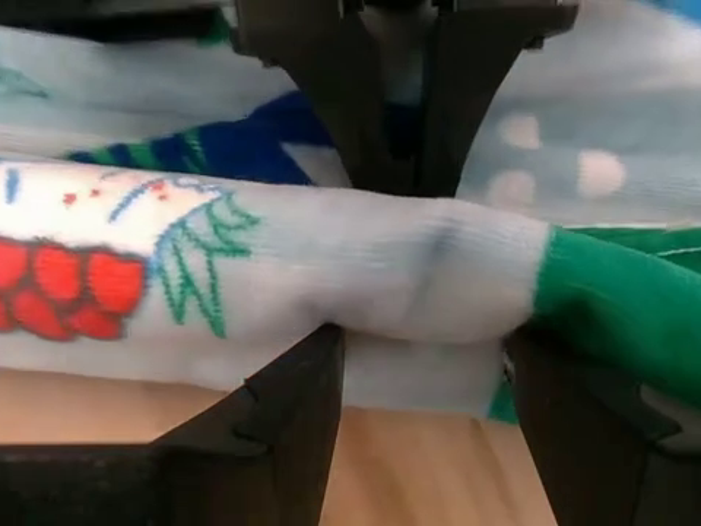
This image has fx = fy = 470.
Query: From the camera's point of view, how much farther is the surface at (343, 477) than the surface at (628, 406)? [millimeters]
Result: roughly 77 mm
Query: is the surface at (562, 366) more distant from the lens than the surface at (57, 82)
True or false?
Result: false
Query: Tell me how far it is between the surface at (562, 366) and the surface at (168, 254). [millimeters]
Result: roughly 80 mm
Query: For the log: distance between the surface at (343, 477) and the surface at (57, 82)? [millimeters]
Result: roughly 147 mm
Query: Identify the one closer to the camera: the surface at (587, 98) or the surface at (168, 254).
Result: the surface at (168, 254)
